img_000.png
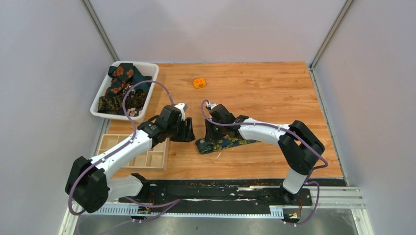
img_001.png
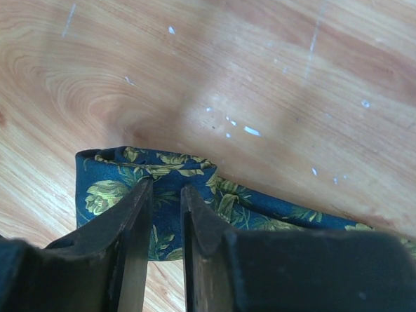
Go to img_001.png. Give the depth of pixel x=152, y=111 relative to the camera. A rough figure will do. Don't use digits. eighteen centimetres
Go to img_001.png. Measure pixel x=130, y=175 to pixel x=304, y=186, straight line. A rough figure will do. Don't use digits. nine centimetres
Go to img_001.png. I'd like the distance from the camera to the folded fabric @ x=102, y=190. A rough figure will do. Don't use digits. fifteen centimetres
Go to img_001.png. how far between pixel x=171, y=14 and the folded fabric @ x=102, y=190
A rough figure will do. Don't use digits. ten centimetres
